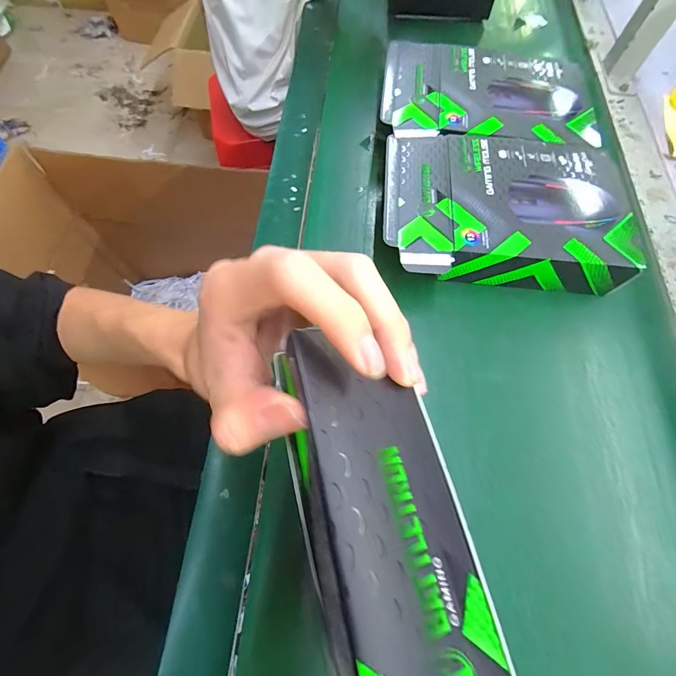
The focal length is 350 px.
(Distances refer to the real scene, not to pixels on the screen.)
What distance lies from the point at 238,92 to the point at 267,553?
2.677 ft

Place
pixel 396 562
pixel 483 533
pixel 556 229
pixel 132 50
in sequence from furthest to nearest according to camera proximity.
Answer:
pixel 132 50 → pixel 556 229 → pixel 483 533 → pixel 396 562

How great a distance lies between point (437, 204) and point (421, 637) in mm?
342

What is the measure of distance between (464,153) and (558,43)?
1.264 ft

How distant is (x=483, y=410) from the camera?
335 millimetres

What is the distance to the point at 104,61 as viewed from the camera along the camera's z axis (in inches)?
63.01

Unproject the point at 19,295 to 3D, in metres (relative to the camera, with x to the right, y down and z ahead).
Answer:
(-0.241, -0.032, 0.262)

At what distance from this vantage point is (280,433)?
4.88 inches

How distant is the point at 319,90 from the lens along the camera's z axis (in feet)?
1.61

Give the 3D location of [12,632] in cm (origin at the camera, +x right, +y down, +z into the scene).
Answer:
(-24.1, 21.8, 25.7)

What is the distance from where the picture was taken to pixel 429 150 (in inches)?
14.77

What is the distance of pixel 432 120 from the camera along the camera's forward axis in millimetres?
394

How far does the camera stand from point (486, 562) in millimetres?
281

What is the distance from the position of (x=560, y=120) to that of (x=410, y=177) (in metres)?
0.20

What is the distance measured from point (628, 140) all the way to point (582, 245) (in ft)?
0.91

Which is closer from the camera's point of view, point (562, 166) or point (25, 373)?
point (25, 373)

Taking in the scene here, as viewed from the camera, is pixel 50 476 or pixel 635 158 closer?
pixel 50 476

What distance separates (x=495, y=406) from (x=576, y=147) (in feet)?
0.98

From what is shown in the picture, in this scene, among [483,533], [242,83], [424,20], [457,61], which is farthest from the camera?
[242,83]

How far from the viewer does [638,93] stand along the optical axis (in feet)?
1.64

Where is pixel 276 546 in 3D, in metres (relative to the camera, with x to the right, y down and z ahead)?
(-0.051, 0.174, 0.290)

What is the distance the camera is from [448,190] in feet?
1.17

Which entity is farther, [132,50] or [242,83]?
[132,50]
